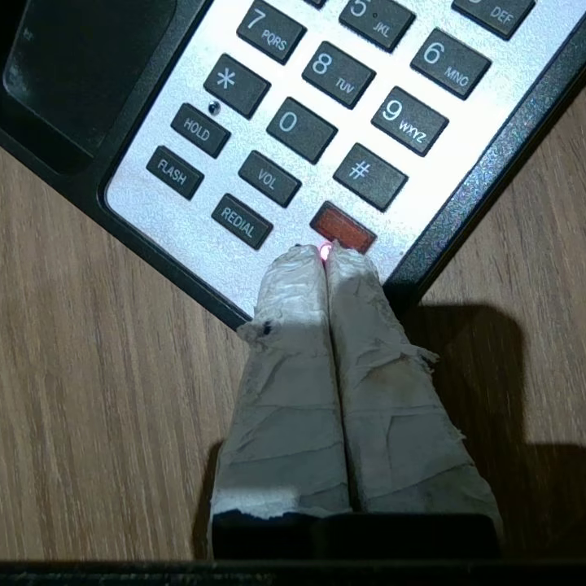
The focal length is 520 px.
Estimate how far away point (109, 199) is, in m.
0.144
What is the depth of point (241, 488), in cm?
7.2
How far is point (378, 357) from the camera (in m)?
0.086
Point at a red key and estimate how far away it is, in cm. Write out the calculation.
Location: (344, 228)
Edges: (317, 213), (368, 248)
Apparent span = √((368 - 317)² + (248 - 213)²) = 62 px
Actual span ≈ 1.5 cm
Distance = focal length · actual span / apparent span = 520 · 1.5 / 62 = 12.6 cm
